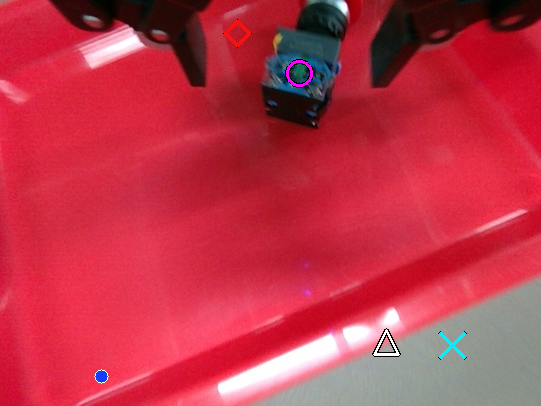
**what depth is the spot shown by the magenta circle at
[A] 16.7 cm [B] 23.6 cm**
A

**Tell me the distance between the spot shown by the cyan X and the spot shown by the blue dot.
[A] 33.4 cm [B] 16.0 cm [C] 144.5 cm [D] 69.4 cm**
B

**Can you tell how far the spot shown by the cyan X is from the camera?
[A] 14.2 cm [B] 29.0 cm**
A

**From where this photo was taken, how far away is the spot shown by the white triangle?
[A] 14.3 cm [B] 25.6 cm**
A

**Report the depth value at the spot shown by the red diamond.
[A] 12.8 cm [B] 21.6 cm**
B

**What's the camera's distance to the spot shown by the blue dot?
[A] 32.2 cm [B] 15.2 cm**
B

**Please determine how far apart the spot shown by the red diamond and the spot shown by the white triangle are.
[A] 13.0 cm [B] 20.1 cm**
B

